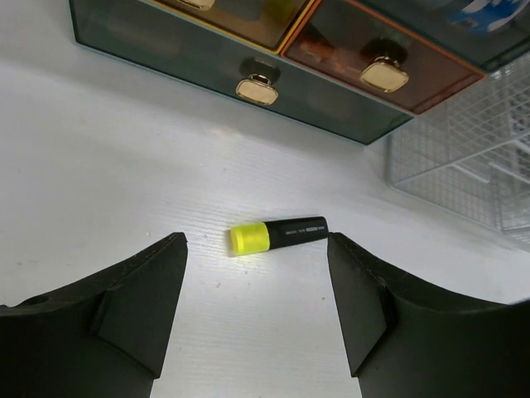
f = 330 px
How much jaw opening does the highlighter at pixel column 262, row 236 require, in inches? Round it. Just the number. 1
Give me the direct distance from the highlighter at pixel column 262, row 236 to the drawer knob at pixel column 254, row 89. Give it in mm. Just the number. 137
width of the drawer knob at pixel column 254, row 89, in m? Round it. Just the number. 0.04
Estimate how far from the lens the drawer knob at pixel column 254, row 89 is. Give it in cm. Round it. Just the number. 30
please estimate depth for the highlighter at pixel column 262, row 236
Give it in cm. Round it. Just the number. 30
